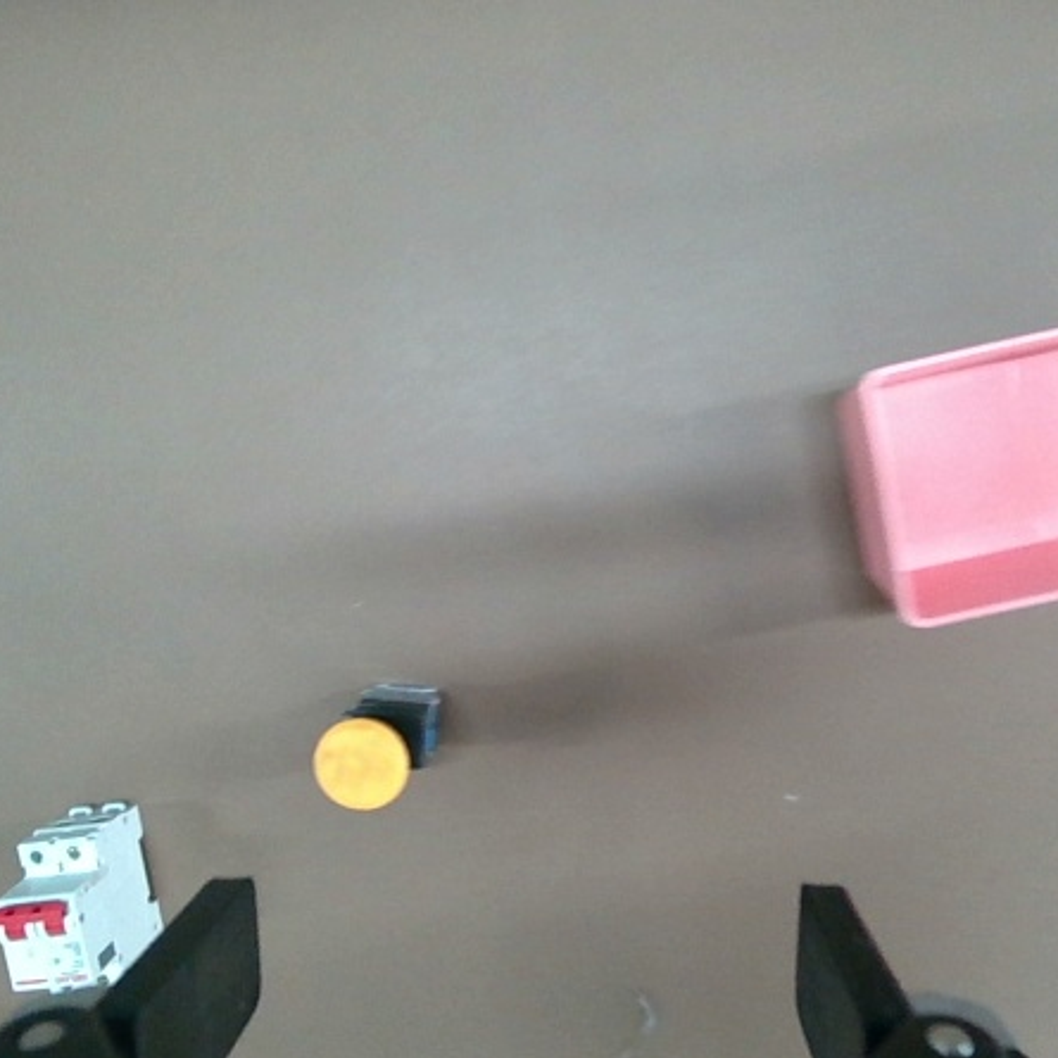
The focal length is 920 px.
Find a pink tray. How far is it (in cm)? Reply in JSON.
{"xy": [1054, 464], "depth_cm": 44.2}
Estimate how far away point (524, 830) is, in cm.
46.5
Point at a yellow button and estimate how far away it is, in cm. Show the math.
Location: (362, 761)
Endpoints: (315, 764), (410, 764)
Size in the image = 410 - 315 = 95 px
Real size ≈ 4.0 cm
Distance = focal length × real size / size in the image = 920 × 4.0 / 95 = 38.7 cm
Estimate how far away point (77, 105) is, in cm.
41.0
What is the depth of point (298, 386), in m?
0.430
